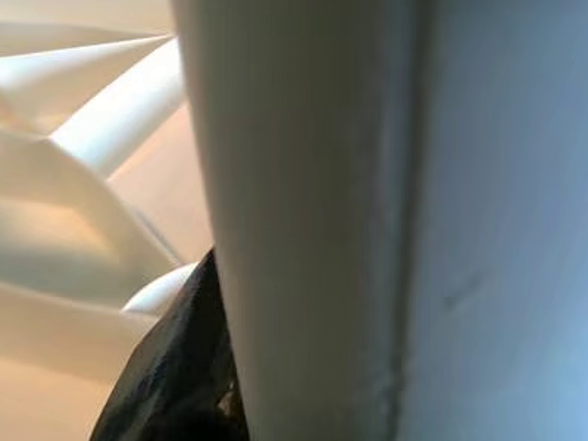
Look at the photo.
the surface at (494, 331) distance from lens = 0.053m
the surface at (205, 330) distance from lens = 0.067m
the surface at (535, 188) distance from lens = 0.046m
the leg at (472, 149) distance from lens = 0.045m
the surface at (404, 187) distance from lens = 0.047m
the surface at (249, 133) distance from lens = 0.052m
